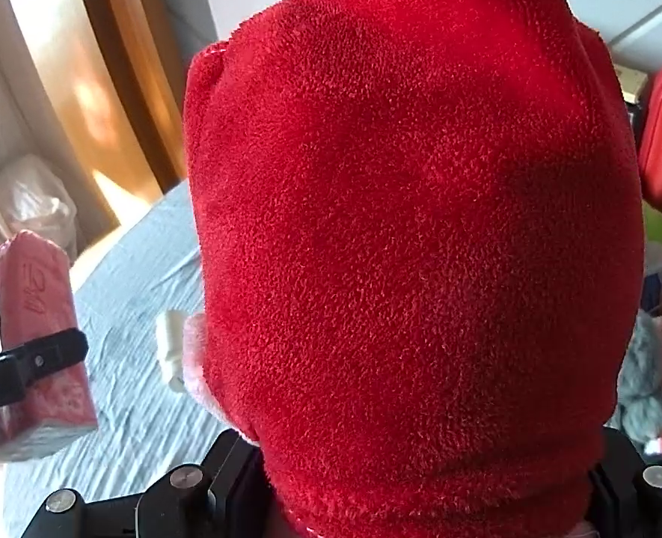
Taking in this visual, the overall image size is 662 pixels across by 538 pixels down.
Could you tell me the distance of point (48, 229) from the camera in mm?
1289

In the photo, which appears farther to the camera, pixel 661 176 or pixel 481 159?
pixel 661 176

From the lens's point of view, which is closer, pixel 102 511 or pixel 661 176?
pixel 102 511

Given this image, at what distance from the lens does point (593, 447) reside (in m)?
0.067

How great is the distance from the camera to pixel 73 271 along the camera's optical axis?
1147 millimetres

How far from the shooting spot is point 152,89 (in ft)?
2.827

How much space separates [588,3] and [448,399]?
70.1cm

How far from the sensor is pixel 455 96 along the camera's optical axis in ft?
0.196

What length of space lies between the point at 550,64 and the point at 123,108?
3.286ft

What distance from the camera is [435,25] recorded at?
0.061 m

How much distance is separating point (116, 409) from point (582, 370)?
624mm

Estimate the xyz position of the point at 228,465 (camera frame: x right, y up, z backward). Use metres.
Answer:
(-0.023, -0.041, -0.091)

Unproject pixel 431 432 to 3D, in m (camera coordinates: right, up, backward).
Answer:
(0.014, -0.023, -0.061)

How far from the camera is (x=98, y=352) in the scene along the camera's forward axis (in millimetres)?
639

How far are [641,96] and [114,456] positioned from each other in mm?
825

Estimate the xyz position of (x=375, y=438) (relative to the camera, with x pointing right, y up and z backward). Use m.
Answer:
(0.006, -0.025, -0.064)

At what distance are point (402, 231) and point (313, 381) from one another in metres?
0.026

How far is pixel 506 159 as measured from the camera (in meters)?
0.057

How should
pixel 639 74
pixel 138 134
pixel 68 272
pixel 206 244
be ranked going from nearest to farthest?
pixel 206 244 < pixel 68 272 < pixel 639 74 < pixel 138 134

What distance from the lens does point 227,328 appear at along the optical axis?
7.9 cm

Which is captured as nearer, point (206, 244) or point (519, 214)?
point (519, 214)

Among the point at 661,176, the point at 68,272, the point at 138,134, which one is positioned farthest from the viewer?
the point at 138,134

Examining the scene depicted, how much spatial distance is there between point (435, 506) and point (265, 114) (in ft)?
0.218
